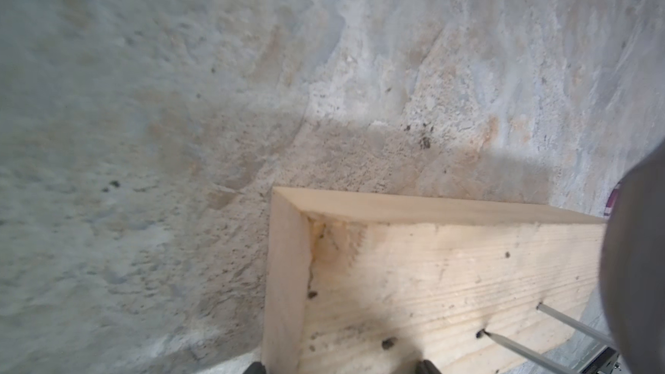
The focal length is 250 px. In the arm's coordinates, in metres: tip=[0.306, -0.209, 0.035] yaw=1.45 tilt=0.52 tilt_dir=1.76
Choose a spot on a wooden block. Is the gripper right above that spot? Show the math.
Wooden block: pixel (422, 269)
Where the gripper would land: (341, 368)
Offset right in the image ≈ 0.017 m
Offset up in the image ≈ 0.042 m
Image right, in the arm's axes = (cos(yaw), sin(yaw)) = (cos(1.45), sin(1.45)) = (0.121, 0.993)
Image up, in the arm's axes = (-sin(yaw), cos(yaw)) = (-0.993, 0.121)
Move = offset right × image right + offset up × image up = 0.017 × (0.121, 0.993) + 0.042 × (-0.993, 0.121) = (-0.040, 0.022) m
Target = tip + move = (0.306, -0.209) + (-0.040, 0.022) = (0.266, -0.187) m
Length of the move = √((-0.040)² + 0.022²) = 0.046 m
Lined up (within 0.02 m)? 0.046 ≥ 0.02, so no
